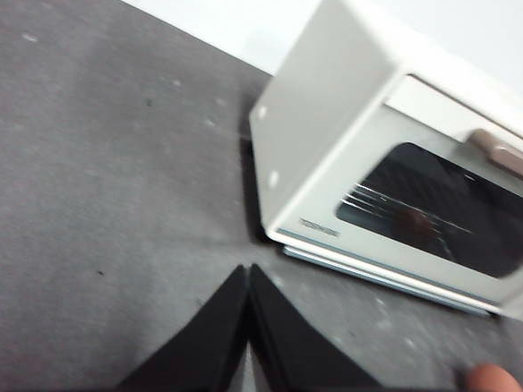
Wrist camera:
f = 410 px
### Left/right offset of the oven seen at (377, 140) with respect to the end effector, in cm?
Around 9.2 cm right.

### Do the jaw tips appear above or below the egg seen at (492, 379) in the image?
In the image, the jaw tips are above the egg seen at (492, 379).

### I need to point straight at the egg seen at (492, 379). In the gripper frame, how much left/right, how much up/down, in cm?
Shift 21.5 cm right and 22.3 cm down.

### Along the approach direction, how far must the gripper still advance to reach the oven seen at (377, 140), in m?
0.181 m forward.

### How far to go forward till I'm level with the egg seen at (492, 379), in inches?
I'd say 6.7 in.

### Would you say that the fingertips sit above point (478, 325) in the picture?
Yes.

